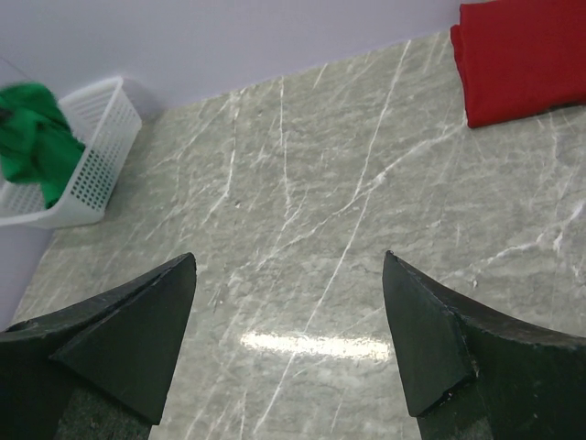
(1) Do you think point (x=305, y=108) or point (x=527, y=55) is closer to the camera?
Solution: point (x=527, y=55)
(2) Point (x=553, y=114) is how far from the camera?
Solution: 431 mm
(3) What's the length of the vector from point (x=305, y=108) to point (x=535, y=276)?
Solution: 432 mm
(4) How much farther away does point (x=168, y=102) sit than point (x=316, y=276)?
Solution: 354 mm
(5) What's the distance to point (x=526, y=63) from the camera position?
Solution: 451 mm
(6) If I'm looking through this camera, how far away is point (x=535, y=276)?
Solution: 360 mm
(7) Straight-line distance, point (x=526, y=63) to point (x=527, y=55)?
Solution: 14 mm
